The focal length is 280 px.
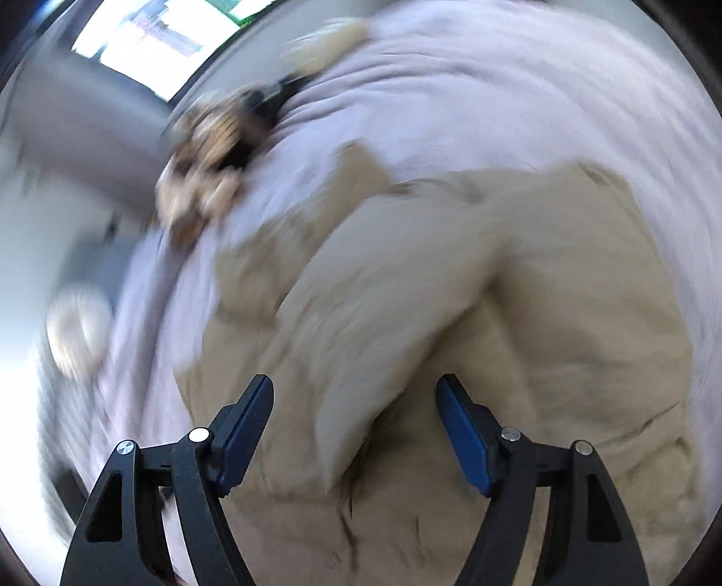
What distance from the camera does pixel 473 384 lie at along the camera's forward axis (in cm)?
13.9

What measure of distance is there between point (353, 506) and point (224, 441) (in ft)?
0.446

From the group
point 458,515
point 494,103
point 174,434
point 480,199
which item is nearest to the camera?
point 458,515

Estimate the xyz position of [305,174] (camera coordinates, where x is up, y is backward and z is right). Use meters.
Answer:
(0.210, -0.398, -0.075)

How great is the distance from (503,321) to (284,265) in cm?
18.7

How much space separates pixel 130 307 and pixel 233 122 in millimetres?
801

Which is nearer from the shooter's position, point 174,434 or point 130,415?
point 174,434

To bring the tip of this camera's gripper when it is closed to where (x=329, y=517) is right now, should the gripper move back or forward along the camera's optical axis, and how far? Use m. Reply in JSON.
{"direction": "forward", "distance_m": 0.038}

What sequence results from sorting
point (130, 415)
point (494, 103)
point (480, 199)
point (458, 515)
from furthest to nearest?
point (130, 415) → point (494, 103) → point (480, 199) → point (458, 515)

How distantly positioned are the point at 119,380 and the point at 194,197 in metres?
0.623

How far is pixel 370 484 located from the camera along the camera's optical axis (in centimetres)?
15.8

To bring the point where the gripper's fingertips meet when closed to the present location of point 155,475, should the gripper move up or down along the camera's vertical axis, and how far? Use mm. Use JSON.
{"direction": "down", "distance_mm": 19}

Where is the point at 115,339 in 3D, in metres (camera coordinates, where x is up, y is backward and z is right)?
(-0.123, -0.781, -0.922)

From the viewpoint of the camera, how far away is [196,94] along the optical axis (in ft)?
3.314

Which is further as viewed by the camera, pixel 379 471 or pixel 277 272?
pixel 277 272

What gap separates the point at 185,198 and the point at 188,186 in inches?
1.43

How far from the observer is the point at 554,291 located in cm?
13.3

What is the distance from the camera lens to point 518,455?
0.206 feet

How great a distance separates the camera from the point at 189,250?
65.6cm

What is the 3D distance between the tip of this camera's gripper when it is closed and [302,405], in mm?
89

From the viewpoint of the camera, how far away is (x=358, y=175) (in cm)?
21.5

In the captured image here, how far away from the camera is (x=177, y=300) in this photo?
0.590m

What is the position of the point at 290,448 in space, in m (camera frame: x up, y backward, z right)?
(-0.110, -0.194, -0.049)

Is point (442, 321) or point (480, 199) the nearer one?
point (442, 321)

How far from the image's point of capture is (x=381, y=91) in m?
0.365

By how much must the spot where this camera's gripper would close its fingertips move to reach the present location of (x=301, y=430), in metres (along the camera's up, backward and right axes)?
(-0.057, -0.065, -0.040)

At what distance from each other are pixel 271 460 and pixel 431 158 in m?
0.330
